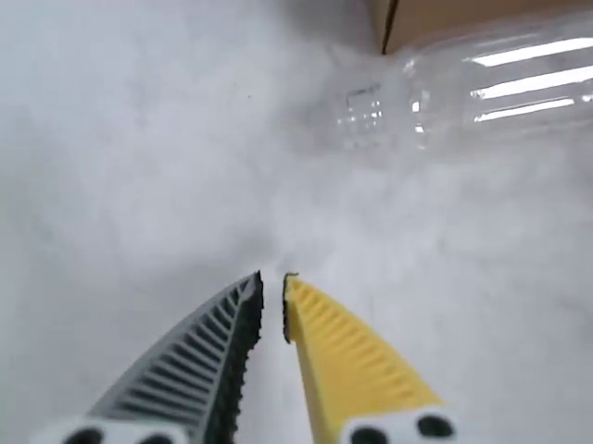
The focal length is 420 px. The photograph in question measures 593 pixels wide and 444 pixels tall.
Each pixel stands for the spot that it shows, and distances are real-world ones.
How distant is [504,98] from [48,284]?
0.179 meters

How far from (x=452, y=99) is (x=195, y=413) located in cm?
13.5

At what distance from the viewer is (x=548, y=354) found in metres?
0.136

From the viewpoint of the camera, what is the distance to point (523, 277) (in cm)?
14.1

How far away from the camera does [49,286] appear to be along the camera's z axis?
15.1cm

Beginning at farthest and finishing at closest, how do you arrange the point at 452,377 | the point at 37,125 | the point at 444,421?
the point at 37,125 → the point at 452,377 → the point at 444,421

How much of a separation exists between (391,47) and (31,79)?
0.468ft

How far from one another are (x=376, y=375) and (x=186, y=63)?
136mm

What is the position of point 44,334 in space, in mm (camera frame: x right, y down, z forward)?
(-89, 39, 147)

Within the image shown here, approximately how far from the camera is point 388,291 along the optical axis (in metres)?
0.143

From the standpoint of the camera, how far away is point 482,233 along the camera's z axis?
0.145 m

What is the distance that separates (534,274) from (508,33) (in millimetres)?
89

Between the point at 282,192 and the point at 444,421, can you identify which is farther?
the point at 282,192

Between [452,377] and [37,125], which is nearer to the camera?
[452,377]

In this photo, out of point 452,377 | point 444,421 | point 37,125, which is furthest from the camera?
point 37,125

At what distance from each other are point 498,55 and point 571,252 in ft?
0.249

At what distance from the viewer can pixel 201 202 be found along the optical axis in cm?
15.3

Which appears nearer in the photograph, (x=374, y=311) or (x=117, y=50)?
(x=374, y=311)

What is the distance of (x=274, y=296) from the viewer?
0.478 ft

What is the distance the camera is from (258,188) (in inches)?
6.03

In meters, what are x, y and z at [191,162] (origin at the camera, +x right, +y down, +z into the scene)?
(-0.040, -0.023, 0.157)

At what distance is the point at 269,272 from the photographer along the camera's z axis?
0.147 metres

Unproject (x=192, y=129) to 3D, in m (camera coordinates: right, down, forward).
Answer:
(-0.040, -0.035, 0.159)
